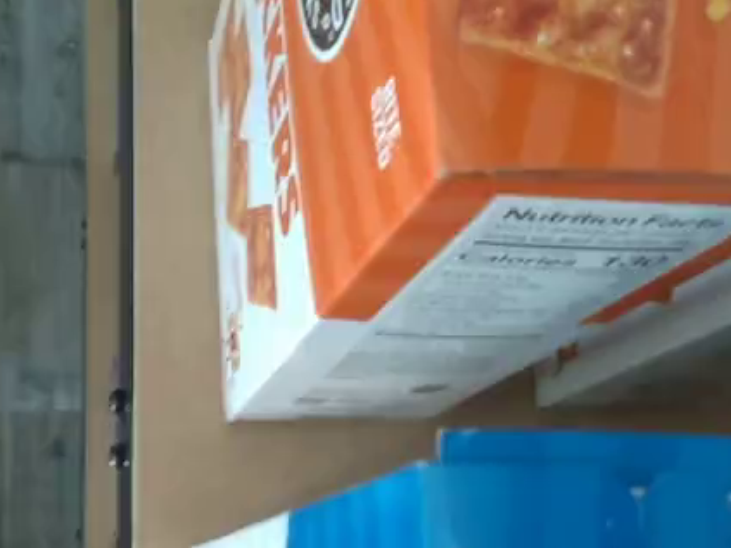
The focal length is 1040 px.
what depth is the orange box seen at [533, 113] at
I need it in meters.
0.156 m
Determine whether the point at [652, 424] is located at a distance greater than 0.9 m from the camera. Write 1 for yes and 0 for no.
0
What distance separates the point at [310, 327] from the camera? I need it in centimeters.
23.2 cm
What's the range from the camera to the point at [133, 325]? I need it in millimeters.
351 mm
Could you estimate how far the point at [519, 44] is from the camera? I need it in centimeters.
15.9 cm
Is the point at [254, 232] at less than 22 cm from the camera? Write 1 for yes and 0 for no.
0
